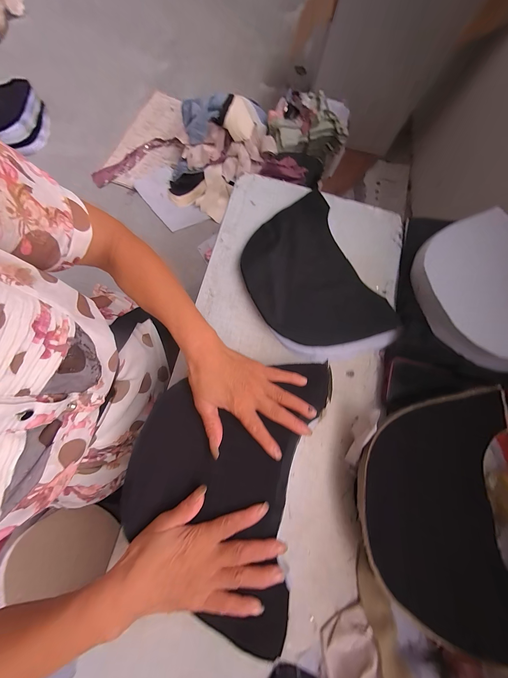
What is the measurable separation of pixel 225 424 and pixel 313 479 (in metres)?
0.17

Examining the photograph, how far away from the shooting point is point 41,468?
0.23 m

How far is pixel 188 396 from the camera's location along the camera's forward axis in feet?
0.98

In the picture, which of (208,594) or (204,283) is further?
(204,283)

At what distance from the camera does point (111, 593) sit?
0.22m

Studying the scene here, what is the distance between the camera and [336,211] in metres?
0.46

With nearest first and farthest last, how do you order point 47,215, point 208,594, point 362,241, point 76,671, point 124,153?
point 47,215 → point 208,594 → point 76,671 → point 362,241 → point 124,153

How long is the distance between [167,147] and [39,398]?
111.9 centimetres

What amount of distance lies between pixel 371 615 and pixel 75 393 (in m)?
0.44

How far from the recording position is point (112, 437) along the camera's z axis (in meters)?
0.35

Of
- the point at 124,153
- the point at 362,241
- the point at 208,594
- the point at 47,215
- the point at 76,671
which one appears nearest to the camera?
the point at 47,215

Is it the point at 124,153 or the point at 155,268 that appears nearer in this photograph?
the point at 155,268

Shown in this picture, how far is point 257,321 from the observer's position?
39.0 cm

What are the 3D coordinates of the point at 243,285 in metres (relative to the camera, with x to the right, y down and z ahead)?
(-0.017, -0.089, 0.401)

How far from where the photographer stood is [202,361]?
0.931 feet

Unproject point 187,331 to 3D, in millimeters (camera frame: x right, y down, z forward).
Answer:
(-80, -9, 288)

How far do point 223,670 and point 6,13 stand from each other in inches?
81.94

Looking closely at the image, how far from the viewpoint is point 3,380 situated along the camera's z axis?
0.17m

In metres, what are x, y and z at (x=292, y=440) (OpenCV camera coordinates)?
(0.048, 0.125, 0.295)

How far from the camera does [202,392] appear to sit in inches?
11.05

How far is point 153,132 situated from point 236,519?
1.33 metres

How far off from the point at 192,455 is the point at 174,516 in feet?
0.20
